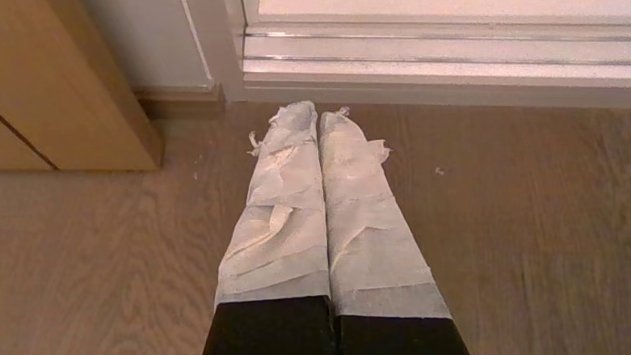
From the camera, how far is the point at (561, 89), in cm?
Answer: 75.9 cm
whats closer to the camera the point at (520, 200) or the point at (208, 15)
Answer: the point at (208, 15)
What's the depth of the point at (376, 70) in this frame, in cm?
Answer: 73.8 cm
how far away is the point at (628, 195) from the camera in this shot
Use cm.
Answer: 73.3 cm
